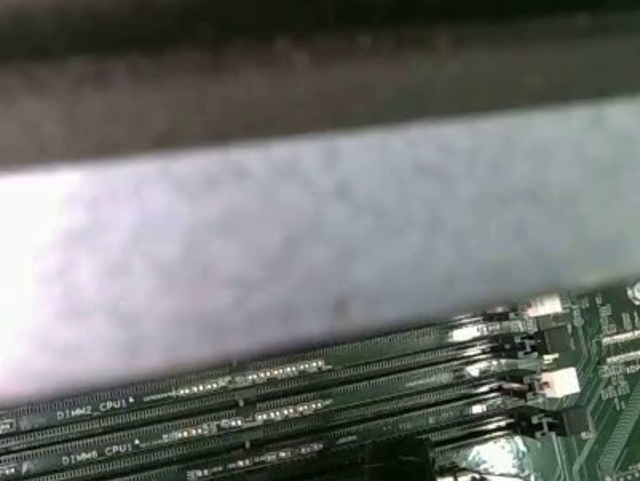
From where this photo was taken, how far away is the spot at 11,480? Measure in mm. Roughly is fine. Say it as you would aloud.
one hundred fifty-three millimetres
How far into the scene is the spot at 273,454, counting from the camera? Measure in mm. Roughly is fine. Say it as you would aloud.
one hundred sixty-three millimetres
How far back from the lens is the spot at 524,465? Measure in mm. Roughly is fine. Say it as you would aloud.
one hundred seventy-two millimetres
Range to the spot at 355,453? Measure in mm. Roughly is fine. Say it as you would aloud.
one hundred sixty-five millimetres
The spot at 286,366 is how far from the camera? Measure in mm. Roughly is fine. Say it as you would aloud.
one hundred sixty-six millimetres
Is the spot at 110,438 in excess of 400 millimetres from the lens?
nope
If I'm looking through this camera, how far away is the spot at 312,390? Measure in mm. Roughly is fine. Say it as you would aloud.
one hundred sixty-six millimetres
